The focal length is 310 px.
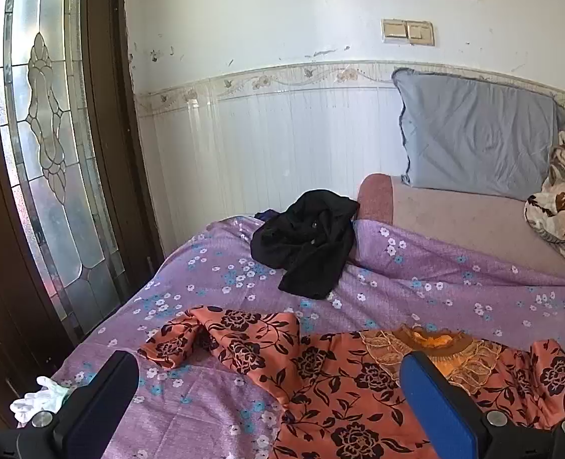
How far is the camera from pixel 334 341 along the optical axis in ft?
1.751

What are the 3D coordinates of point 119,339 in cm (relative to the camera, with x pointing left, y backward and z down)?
(35.1, -56.7, 23.0)

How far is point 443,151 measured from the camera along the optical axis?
0.798 metres

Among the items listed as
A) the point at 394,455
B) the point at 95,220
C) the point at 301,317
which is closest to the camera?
the point at 394,455

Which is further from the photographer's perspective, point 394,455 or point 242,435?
point 242,435

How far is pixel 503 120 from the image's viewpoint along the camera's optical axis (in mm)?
717

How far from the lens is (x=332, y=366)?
48.3 centimetres

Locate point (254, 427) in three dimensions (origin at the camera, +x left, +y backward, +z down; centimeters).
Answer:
(3.8, -37.5, 28.2)

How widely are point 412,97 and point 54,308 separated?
4.196 ft

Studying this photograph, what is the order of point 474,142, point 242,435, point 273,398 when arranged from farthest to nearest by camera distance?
point 474,142 → point 273,398 → point 242,435

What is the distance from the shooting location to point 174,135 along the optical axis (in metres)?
1.179

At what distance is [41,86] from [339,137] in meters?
1.002

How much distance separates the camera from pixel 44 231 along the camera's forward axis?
2.451 ft

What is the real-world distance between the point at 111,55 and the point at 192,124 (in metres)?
0.458

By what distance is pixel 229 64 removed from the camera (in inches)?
39.70

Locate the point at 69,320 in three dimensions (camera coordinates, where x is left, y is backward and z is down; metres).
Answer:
(0.718, -0.824, 0.288)

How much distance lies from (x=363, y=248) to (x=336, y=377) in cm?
41.8

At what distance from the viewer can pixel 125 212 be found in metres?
1.093

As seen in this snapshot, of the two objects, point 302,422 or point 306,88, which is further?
point 306,88

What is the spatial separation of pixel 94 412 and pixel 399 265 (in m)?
0.780

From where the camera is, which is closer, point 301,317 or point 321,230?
point 301,317

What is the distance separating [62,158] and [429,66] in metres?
1.215

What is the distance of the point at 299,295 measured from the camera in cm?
69.9
